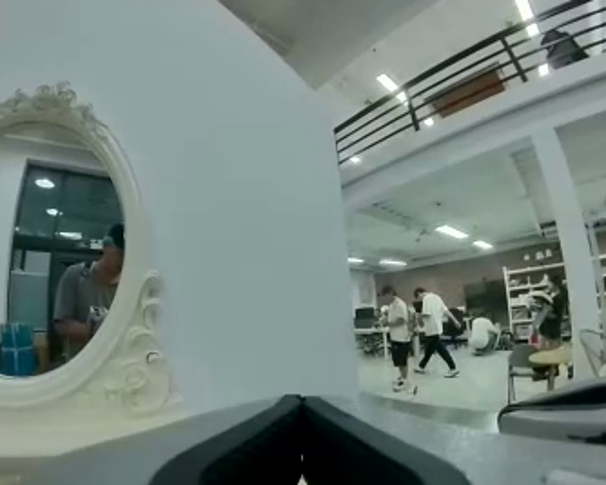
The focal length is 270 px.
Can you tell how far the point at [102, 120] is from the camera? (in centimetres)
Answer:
57.4
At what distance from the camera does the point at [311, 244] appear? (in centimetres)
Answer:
98.9
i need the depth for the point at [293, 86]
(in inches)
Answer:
45.4
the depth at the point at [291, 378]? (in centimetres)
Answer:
78.9
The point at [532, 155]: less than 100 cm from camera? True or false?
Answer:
False.
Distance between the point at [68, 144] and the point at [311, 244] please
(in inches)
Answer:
31.4
